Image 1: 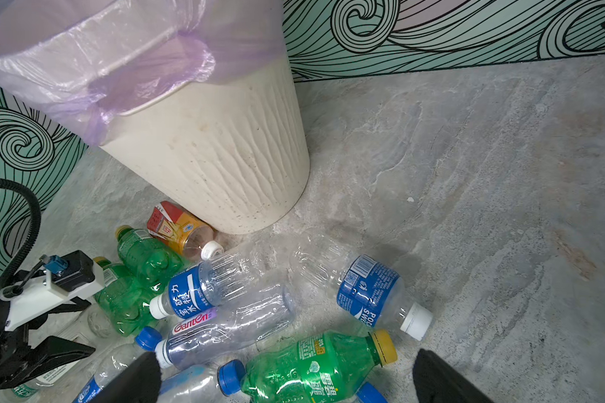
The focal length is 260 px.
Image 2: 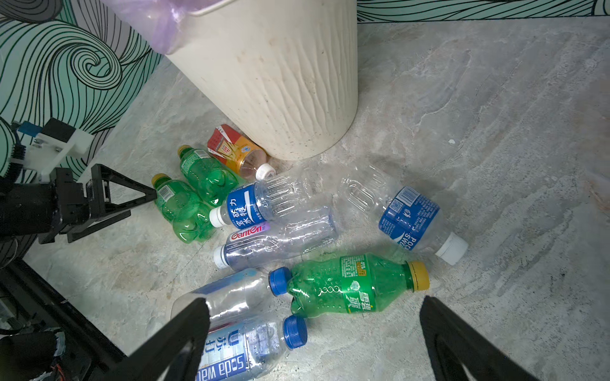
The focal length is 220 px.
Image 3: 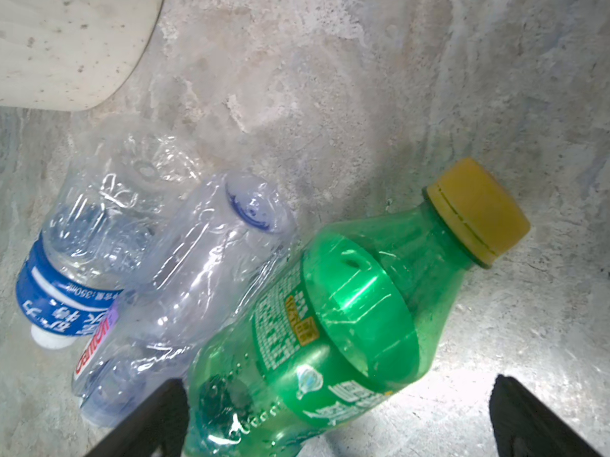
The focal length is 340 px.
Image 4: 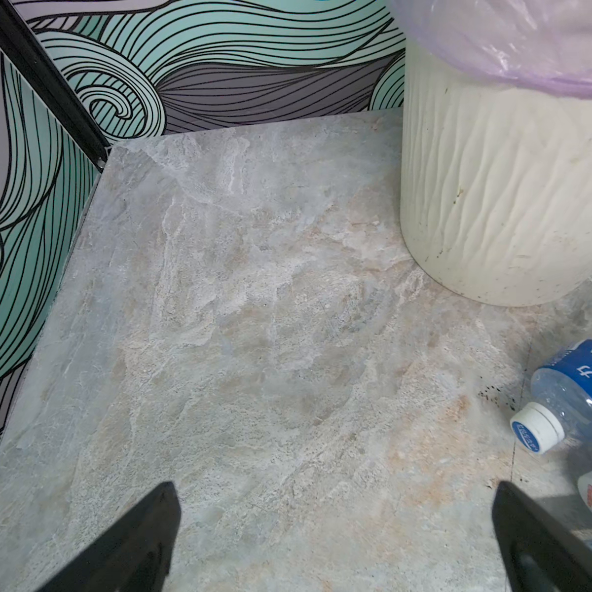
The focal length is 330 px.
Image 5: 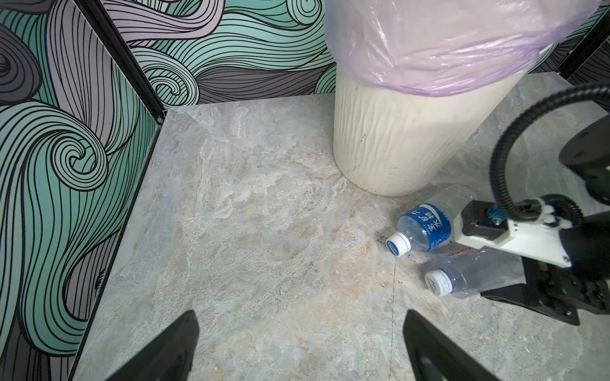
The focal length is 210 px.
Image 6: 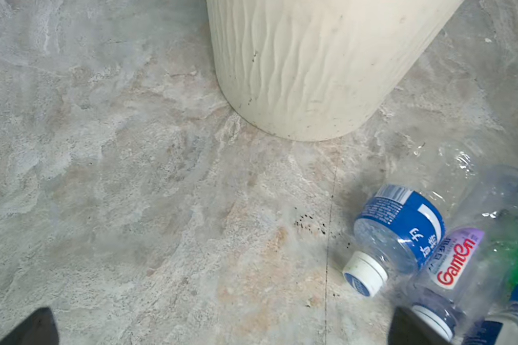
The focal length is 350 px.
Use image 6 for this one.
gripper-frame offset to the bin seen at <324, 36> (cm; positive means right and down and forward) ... (+7.6, -2.8, +18.8)
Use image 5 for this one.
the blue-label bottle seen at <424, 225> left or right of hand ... right
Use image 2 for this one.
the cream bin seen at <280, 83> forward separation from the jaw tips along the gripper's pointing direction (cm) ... 19.3
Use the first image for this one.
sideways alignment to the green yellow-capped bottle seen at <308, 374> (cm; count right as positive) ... +2.5
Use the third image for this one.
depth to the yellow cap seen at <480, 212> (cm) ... 10.0
